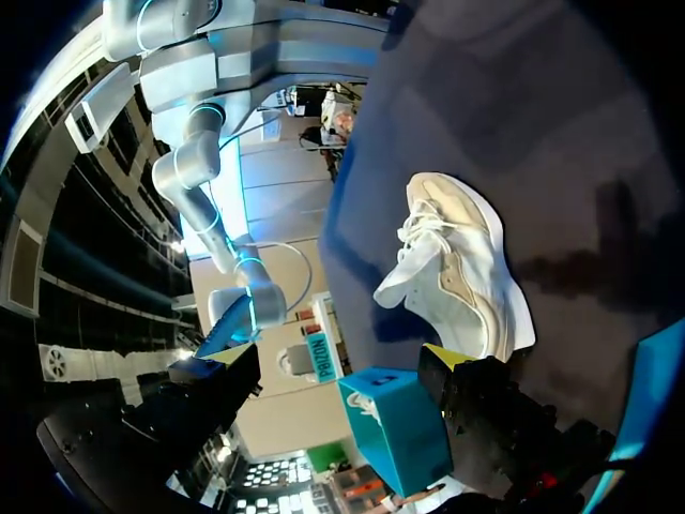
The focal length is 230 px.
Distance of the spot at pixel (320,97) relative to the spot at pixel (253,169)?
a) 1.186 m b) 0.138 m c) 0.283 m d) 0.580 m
a

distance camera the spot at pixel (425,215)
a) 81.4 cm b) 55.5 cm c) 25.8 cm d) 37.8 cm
c

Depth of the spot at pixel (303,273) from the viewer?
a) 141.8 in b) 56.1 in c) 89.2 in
c

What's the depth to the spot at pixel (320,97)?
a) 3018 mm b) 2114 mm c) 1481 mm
b

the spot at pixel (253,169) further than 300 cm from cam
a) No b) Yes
a

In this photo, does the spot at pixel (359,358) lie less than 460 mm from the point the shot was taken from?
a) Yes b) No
b

